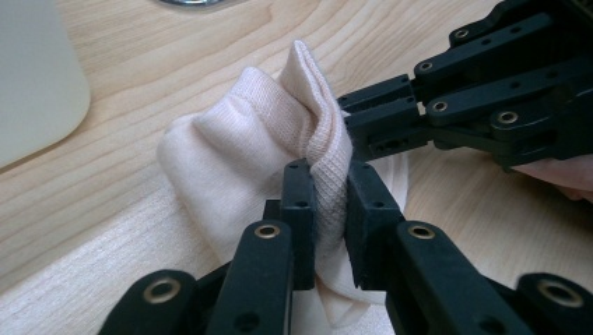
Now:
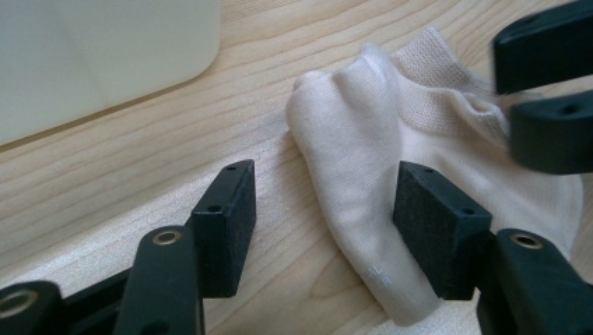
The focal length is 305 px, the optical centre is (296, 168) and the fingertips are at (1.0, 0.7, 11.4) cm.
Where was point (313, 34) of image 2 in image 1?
[200, 71]
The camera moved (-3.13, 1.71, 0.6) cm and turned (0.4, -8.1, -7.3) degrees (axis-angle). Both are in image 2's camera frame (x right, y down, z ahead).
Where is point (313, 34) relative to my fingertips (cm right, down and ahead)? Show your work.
In image 1: (200, 71)
Lens distortion: small
Without the rotation = (200, 71) rotated by (-0.4, 8.1, 7.3) degrees = (258, 68)
Shift in x = 258 − 313 = -55 px
Pixels from centre = 258 − 296 = -38 px
Depth = (focal length × move right − pixels from centre × move ahead) ÷ shift = (305 × (-3.13) − (-38) × 0.6) ÷ (-55) = (-954.65 − (-22.8)) ÷ (-55) = -931.85 ÷ (-55) = 16.9 cm
Right of the camera = (x − centre x) × depth ÷ focal length = (313 − 296) × 16.9 ÷ 305 = 0.9 cm
Down from the camera = (y − centre y) × depth ÷ focal length = (34 − 168) × 16.9 ÷ 305 = -7.4 cm
From the fingertips = (right, down, depth) − fingertips = (0.9, -7.4, 16.9) − (1.0, 0.7, 11.4) = (-0.1, -8.1, 5.5) cm
Would closing now pinch that exact spot? no
